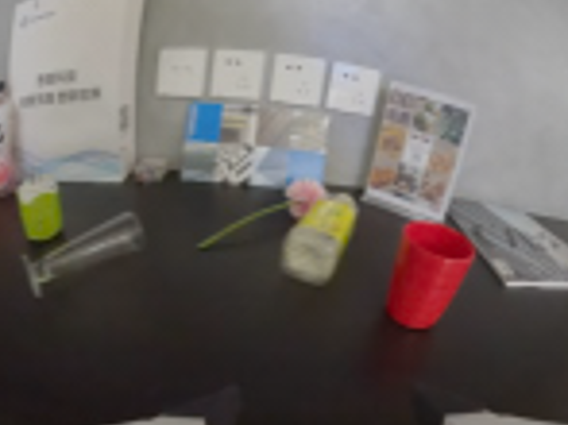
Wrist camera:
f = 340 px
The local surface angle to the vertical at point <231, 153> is 20°.
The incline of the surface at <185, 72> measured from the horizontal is 89°.
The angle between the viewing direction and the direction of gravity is 64°.
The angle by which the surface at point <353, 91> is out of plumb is 2°.
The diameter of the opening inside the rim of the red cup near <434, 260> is 6.3 cm.
